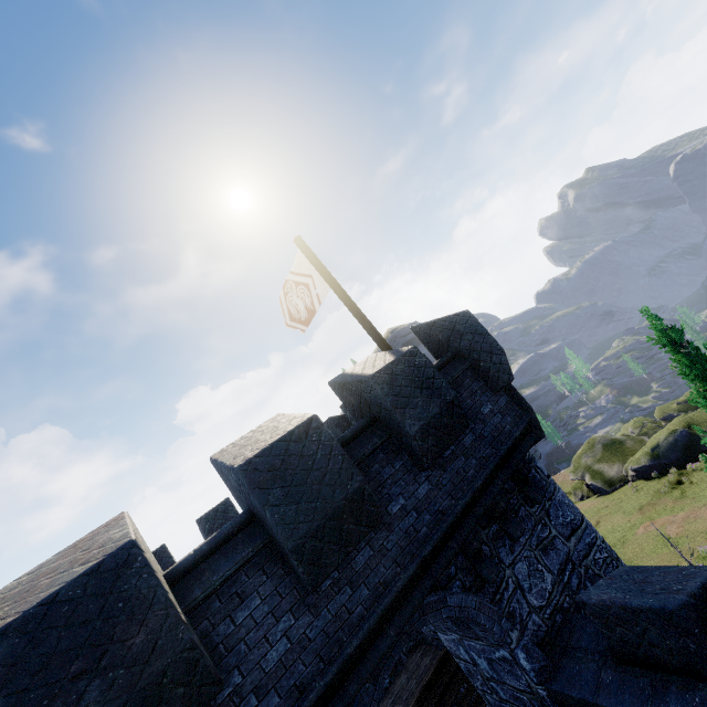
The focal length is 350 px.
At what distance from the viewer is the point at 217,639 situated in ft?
13.2

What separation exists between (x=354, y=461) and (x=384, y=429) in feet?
2.81

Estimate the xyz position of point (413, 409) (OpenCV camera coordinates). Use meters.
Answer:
(1.01, 0.94, 5.95)

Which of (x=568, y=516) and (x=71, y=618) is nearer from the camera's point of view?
(x=71, y=618)

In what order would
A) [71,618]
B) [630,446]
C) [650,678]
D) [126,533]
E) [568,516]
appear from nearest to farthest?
[71,618]
[126,533]
[650,678]
[568,516]
[630,446]

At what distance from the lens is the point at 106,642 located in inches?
131

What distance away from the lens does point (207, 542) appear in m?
4.44

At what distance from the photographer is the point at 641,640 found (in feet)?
14.9

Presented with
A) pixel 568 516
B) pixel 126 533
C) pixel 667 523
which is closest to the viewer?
pixel 126 533

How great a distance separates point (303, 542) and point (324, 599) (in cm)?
91

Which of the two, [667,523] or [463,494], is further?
[667,523]

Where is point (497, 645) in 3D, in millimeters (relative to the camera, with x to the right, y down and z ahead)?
(2370, 4804, 5812)

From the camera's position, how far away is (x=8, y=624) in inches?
124

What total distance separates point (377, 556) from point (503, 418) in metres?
3.91

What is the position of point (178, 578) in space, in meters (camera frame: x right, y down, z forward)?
(-2.07, 2.65, 4.17)

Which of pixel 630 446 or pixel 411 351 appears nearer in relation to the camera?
pixel 411 351

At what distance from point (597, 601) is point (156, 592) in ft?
18.2

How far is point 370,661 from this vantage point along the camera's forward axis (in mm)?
4531

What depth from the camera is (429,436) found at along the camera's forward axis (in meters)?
5.92

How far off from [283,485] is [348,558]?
4.84ft

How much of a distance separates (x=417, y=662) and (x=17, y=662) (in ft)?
39.4

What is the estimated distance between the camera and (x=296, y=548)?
4.32 metres

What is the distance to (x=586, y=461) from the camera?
4419cm
